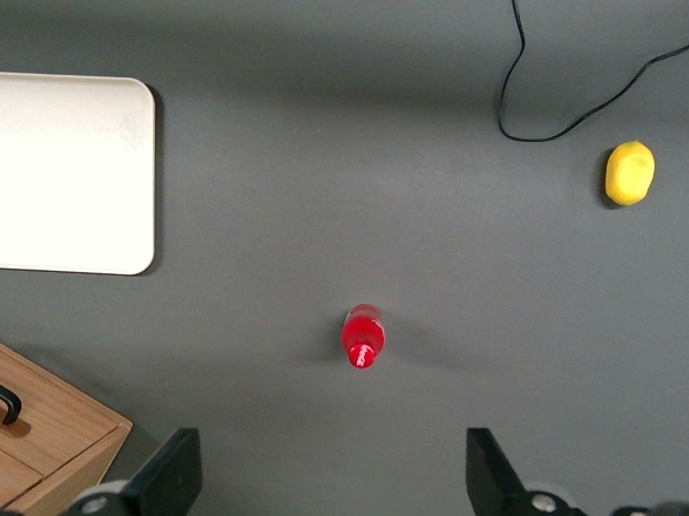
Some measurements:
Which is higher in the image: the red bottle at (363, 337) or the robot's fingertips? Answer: The red bottle at (363, 337)
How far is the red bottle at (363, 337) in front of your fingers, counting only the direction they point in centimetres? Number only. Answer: 32.8
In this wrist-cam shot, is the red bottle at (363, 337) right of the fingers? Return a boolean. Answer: True
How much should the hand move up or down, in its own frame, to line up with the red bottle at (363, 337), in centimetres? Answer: down: 4.8
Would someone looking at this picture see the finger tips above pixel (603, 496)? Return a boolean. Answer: True
